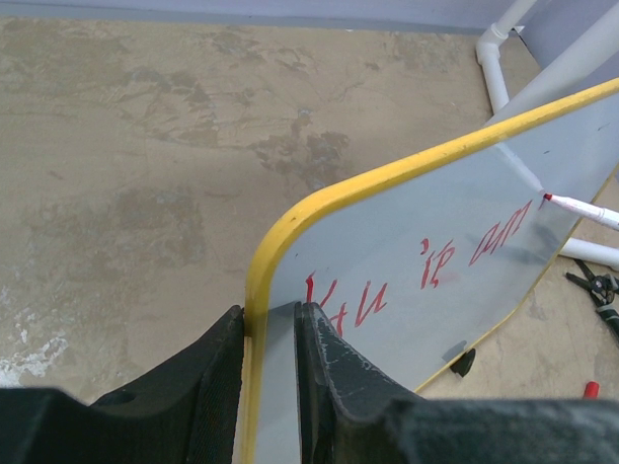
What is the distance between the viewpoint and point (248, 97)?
1.627ft

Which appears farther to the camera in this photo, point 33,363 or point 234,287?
point 234,287

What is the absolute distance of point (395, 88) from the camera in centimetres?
61.2

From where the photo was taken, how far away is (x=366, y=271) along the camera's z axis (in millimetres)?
170

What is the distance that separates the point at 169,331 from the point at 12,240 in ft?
0.46

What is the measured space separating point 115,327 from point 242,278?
0.11m

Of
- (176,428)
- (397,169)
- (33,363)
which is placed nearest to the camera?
(176,428)

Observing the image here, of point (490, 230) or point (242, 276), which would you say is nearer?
point (490, 230)

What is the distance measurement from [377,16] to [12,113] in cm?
52.0

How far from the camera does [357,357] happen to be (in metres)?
0.10

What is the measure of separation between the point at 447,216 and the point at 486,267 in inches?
4.47

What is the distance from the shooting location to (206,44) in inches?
20.06

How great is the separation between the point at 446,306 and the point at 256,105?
1.065 ft

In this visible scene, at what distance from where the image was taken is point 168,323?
0.35 meters

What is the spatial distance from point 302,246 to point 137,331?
258 millimetres

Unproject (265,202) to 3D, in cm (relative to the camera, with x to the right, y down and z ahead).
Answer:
(-4.4, -3.0, 44.1)

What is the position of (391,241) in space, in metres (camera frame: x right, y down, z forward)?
(0.032, 0.004, 0.169)

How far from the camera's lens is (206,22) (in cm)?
52.7

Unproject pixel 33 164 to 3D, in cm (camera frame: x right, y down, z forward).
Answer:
(-23.6, -5.8, 36.6)

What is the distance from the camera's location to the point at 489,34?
2.314ft

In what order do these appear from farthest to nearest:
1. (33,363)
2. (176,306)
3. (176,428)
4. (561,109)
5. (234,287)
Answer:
1. (234,287)
2. (176,306)
3. (33,363)
4. (561,109)
5. (176,428)

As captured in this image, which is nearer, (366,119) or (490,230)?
(490,230)

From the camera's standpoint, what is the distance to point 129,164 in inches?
15.77
